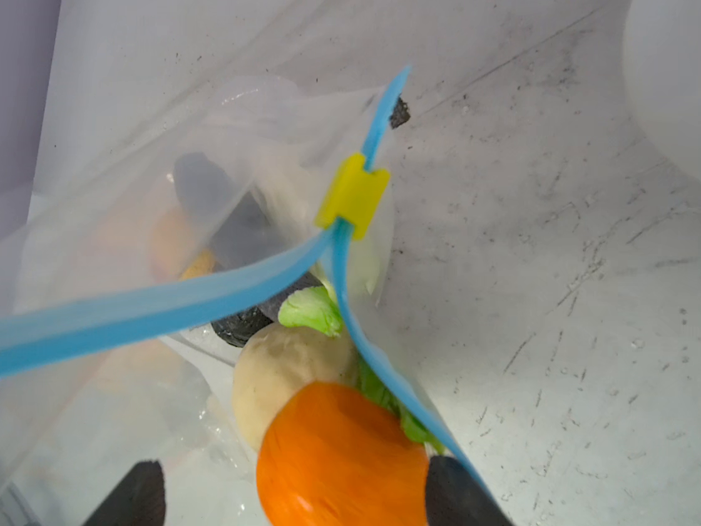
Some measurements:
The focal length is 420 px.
| the spot at pixel (544, 471) depth (from camera) | 204 mm |
| how much farther the spot at pixel (52, 153) is than the spot at pixel (447, 143) | 254 mm |
| the spot at pixel (247, 430) depth from viewpoint | 210 mm |
| the spot at pixel (300, 7) depth beyond the spot at pixel (479, 360) | 70 mm |
| spatial distance the spot at pixel (447, 143) to the spot at pixel (247, 430) | 174 mm |
| est. distance the spot at pixel (52, 153) to the spot at pixel (458, 166) | 516 mm |
| the spot at pixel (458, 166) depth from viewpoint | 229 mm |
| d(the spot at pixel (479, 360), the spot at pixel (544, 471)) | 49 mm |
